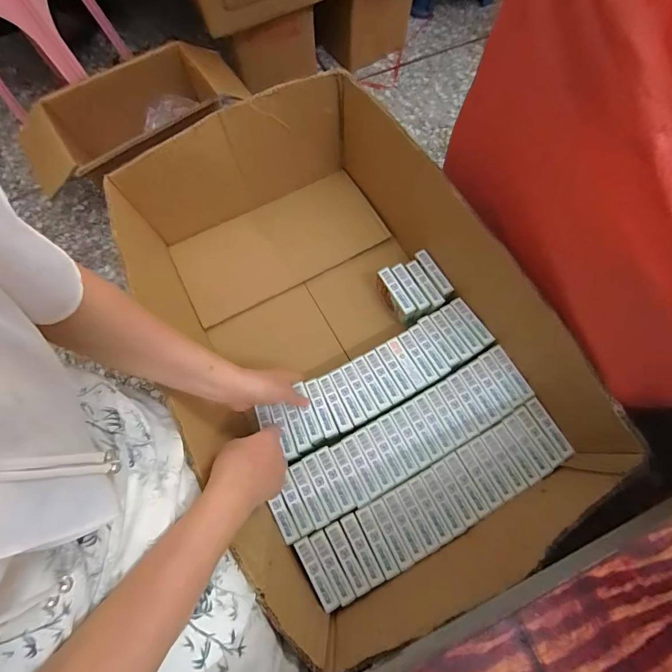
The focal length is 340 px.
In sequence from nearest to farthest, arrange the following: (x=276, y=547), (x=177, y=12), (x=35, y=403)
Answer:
(x=35, y=403), (x=276, y=547), (x=177, y=12)

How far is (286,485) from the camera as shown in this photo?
1.599 ft

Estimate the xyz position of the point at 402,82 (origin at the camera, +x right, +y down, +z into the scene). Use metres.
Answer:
(0.242, -0.923, 1.256)

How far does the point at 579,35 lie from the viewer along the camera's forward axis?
1.173 ft

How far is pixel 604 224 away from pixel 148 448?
1.970 feet

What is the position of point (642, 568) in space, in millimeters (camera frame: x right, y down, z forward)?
(228, 173, 256)

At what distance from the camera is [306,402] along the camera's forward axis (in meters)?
0.51

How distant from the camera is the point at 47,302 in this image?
0.784 feet

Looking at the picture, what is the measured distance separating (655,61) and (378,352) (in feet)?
1.36

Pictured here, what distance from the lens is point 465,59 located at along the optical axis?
129.7 centimetres

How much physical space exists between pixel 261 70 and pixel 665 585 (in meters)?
1.50

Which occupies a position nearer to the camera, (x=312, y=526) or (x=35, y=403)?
(x=35, y=403)

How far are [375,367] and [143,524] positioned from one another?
0.35 metres

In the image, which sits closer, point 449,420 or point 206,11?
point 449,420

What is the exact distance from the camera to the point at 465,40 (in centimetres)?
131.9

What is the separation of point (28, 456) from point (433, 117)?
1.41 metres

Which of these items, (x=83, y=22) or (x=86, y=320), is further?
(x=83, y=22)

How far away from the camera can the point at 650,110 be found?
0.26 m

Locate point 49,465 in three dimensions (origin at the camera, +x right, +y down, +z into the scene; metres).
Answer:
(-0.168, 0.076, 0.202)

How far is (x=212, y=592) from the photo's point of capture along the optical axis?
0.32 meters

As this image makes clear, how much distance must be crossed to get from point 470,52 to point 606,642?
66.42 inches

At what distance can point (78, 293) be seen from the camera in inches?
10.10

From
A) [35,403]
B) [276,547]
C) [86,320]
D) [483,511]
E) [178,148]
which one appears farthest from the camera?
[178,148]
